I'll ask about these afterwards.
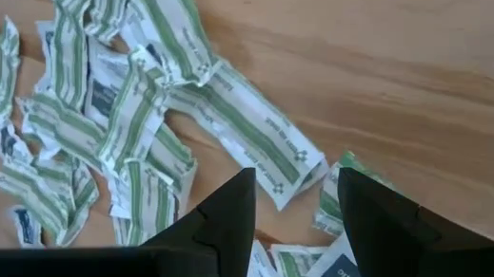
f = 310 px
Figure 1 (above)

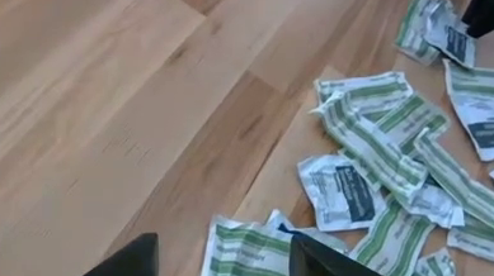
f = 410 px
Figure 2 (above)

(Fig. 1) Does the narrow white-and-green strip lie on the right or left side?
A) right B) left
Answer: B
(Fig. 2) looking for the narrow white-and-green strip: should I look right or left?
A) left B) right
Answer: B
